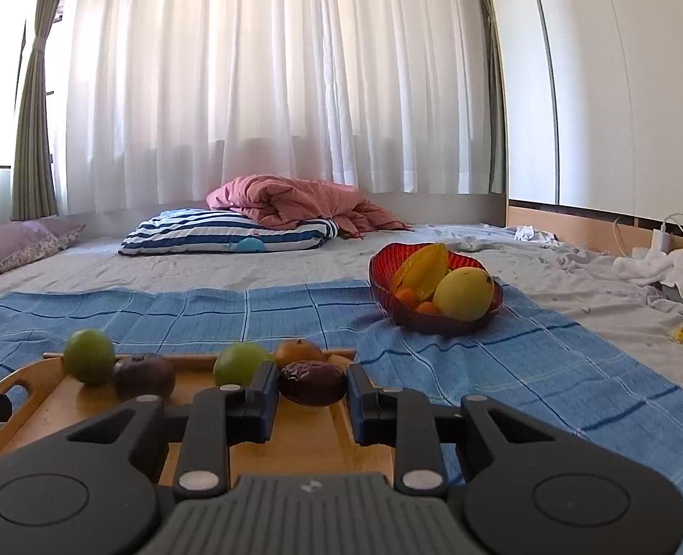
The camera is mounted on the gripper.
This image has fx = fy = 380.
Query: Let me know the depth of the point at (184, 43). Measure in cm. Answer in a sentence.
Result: The point at (184, 43) lies at roughly 144 centimetres from the camera.
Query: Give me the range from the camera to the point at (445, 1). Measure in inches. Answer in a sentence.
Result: From the viewpoint of this photo, the point at (445, 1) is 63 inches away.
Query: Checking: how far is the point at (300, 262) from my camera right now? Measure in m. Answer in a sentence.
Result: In camera coordinates, the point at (300, 262) has a depth of 1.01 metres.
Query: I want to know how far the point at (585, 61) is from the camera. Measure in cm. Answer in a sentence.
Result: Along the camera's viewing axis, the point at (585, 61) is 100 centimetres out.
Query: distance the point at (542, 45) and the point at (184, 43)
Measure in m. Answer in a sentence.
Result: A straight line from the point at (542, 45) to the point at (184, 43) would be 1.57 metres long.
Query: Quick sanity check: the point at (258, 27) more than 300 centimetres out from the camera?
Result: No.
